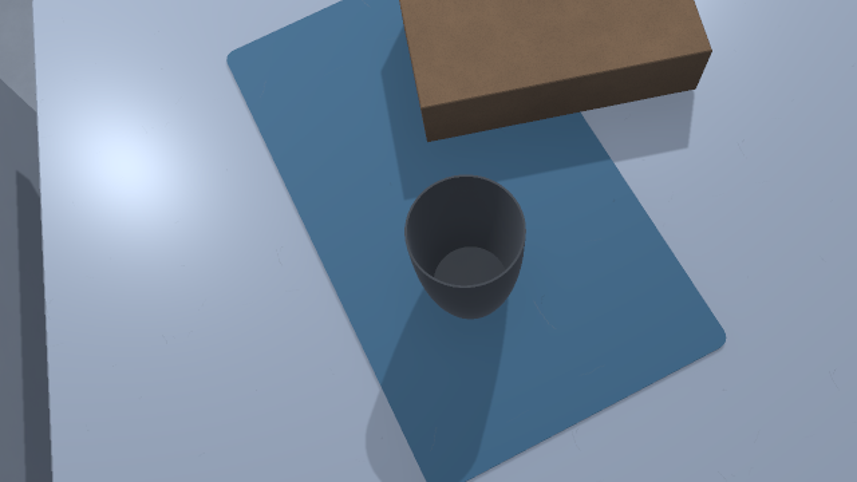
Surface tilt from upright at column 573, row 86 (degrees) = 0
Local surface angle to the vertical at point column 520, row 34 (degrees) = 90
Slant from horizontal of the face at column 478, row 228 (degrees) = 82
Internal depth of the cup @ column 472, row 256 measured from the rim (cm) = 10.4
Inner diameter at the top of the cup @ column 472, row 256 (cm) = 7.1
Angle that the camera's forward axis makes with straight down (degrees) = 21
